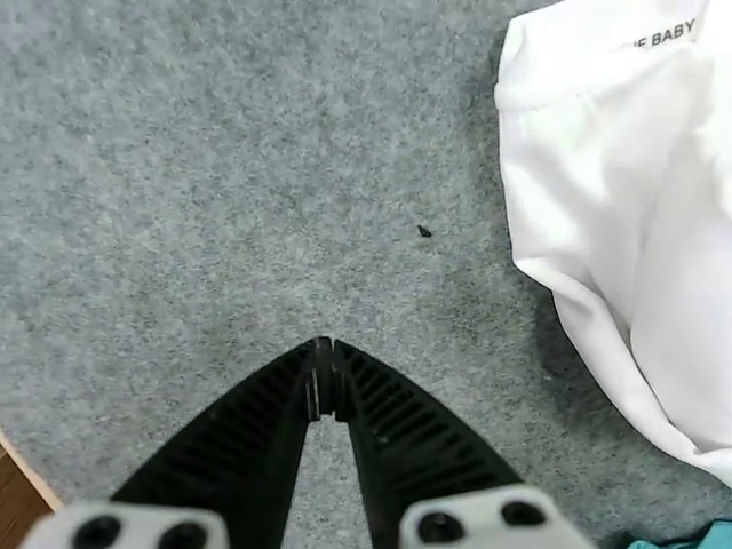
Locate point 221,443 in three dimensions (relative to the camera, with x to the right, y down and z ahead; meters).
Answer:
(-0.023, 0.031, 0.093)

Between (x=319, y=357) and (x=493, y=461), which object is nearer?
(x=493, y=461)

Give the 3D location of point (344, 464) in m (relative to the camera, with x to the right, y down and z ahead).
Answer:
(-0.003, 0.094, 0.248)

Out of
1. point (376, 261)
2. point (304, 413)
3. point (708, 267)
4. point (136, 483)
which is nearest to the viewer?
point (136, 483)

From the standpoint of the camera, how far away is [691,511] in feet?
0.869

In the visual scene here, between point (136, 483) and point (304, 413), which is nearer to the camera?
point (136, 483)

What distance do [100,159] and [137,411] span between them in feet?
0.368

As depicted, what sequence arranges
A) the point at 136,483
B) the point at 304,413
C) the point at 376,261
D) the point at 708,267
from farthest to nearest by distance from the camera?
the point at 376,261
the point at 708,267
the point at 304,413
the point at 136,483

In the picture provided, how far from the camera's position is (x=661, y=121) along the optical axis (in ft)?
0.509

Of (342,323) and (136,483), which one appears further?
(342,323)

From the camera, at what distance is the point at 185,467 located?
8.7cm

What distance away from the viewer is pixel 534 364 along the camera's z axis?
0.751 ft

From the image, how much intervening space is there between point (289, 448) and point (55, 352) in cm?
16.4

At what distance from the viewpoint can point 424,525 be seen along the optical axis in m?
0.074

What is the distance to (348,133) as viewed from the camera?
0.612 feet

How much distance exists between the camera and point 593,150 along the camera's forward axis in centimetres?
16.7

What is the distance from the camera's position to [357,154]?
0.189 meters

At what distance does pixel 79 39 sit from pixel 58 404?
15.3 cm

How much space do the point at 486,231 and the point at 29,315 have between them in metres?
0.188

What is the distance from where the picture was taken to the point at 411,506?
0.079m

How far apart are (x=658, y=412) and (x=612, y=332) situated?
1.46 inches

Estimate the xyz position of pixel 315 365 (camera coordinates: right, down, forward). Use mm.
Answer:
(-9, 23, 123)

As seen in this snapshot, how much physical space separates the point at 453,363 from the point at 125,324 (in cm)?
14.0
